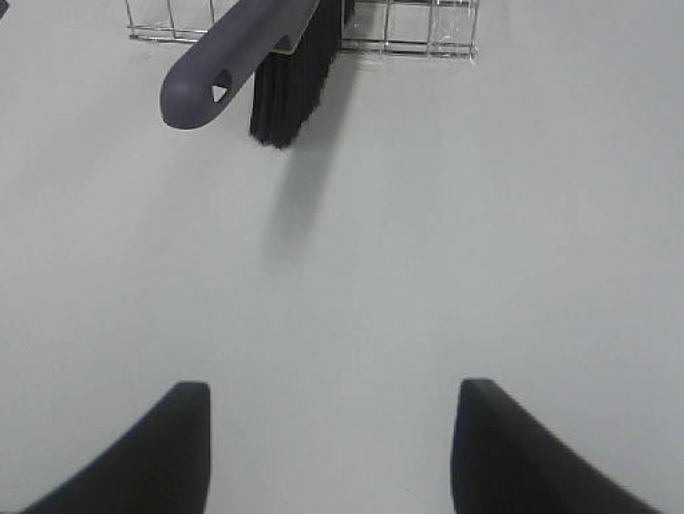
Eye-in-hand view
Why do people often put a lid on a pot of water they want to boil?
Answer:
The lid traps heat and steam, so the water boils sooner.
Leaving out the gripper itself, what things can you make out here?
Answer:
a brush, a wire rack, a pale surface
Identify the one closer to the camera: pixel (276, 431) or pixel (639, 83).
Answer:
Pixel (276, 431).
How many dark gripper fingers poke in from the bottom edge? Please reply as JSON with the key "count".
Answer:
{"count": 2}
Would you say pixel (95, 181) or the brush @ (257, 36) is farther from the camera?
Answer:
Pixel (95, 181).
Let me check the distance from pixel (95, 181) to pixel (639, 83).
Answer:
433 mm.
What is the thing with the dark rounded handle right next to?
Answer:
a metal wire rack
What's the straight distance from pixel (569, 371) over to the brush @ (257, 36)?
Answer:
259 mm.
